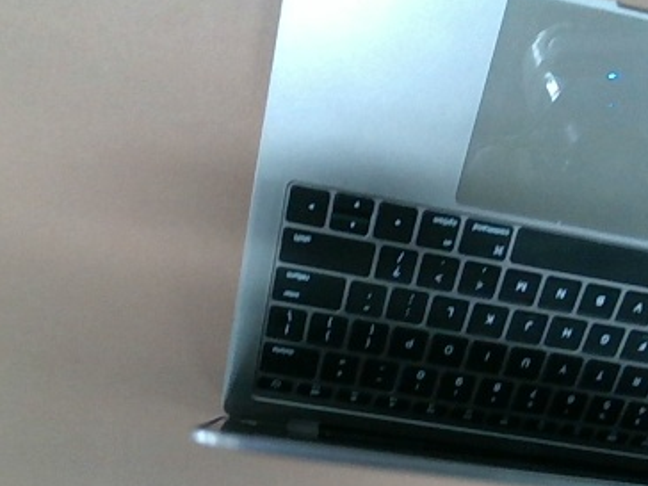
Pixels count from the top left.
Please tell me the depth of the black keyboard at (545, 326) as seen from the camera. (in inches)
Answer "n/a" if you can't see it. 12.4 in
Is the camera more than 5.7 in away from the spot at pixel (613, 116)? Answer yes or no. yes
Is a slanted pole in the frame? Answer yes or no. no
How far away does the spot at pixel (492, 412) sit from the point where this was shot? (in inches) 13.0 in
